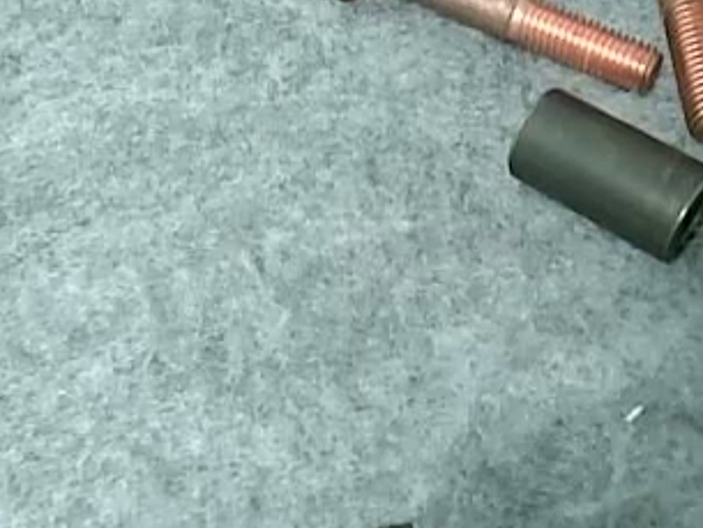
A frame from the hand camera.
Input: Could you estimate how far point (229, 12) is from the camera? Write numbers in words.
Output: twenty-three centimetres
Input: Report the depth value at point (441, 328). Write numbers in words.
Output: nineteen centimetres
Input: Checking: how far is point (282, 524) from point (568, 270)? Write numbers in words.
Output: seven centimetres
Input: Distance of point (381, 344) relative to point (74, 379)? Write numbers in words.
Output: six centimetres
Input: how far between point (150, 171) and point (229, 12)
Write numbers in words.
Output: four centimetres
